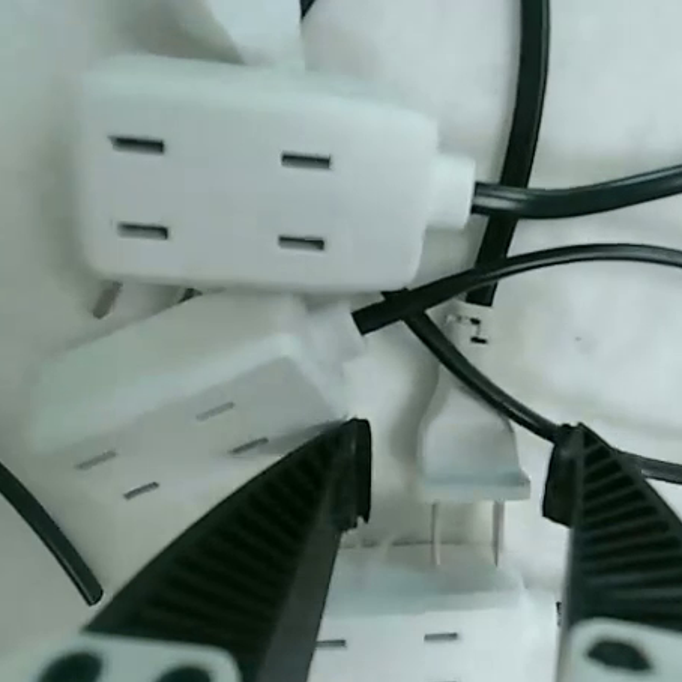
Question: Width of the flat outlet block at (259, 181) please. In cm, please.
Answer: 3.0

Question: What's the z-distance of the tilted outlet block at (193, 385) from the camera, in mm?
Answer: 107

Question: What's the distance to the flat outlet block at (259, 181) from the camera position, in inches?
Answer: 3.7

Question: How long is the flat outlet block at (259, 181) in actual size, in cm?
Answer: 5.6

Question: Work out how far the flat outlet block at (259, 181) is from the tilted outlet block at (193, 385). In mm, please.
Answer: 34

